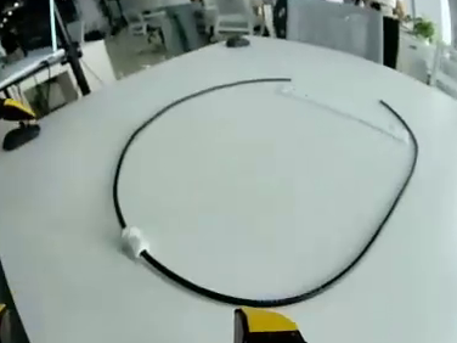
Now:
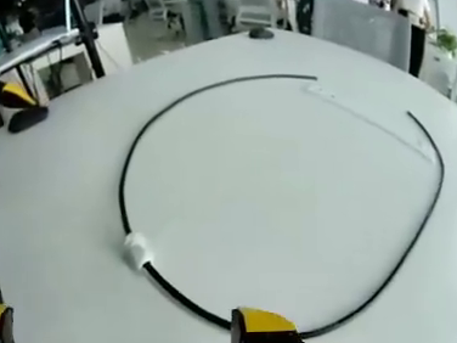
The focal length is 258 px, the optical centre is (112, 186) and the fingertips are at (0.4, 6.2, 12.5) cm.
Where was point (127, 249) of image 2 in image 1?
[124, 242]
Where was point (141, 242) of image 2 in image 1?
[137, 234]
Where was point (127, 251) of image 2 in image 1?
[124, 243]
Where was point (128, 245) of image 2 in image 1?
[125, 237]
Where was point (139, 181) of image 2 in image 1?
[131, 183]
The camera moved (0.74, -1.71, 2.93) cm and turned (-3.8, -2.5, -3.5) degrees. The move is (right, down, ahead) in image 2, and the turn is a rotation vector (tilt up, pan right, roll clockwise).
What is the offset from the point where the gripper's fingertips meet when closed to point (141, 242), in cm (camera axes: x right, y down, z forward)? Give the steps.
Same point in image 1: (137, 234)
Lens distortion: small
Corrected for the turn = (137, 234) rotated by (3.8, 2.5, 3.5) degrees = (146, 218)
Parallax in y = 218 - 242 = -24 px
Pixels from centre = 218 - 186 = 32 px
Depth = (focal length × move down - pixels from centre × move ahead) / parallax = (258 × (-1.71) - 32 × 2.93) / (-24) = (-441.18 - 93.76) / (-24) = -534.94 / (-24) = 22.3 cm
Right of the camera = (x - centre x) × depth / focal length = (141 - 112) × 22.3 / 258 = 2.5 cm
Down from the camera = (y - centre y) × depth / focal length = (242 - 186) × 22.3 / 258 = 4.8 cm
From the fingertips = (right, down, depth) - fingertips = (2.5, 4.8, 22.3) - (0.4, 6.2, 12.5) = (2.1, -1.4, 9.8) cm
Is that point where the fingertips would close? no
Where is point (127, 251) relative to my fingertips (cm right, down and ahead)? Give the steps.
Same point in image 1: (124, 243)
Lens distortion: small
Corrected for the turn = (124, 243) rotated by (3.8, 2.5, 3.5) degrees = (132, 226)
Parallax in y = 226 - 251 = -25 px
Pixels from centre = 226 - 186 = 40 px
Depth = (focal length × move down - pixels from centre × move ahead) / parallax = (258 × (-1.71) - 40 × 2.93) / (-25) = (-441.18 - 117.2) / (-25) = -558.38 / (-25) = 22.3 cm
Right of the camera ≈ 1.3 cm
Down from the camera ≈ 5.8 cm
From the fingertips = (right, down, depth) - fingertips = (1.3, 5.8, 22.3) - (0.4, 6.2, 12.5) = (0.9, -0.4, 9.8) cm
Is that point where the fingertips would close? no
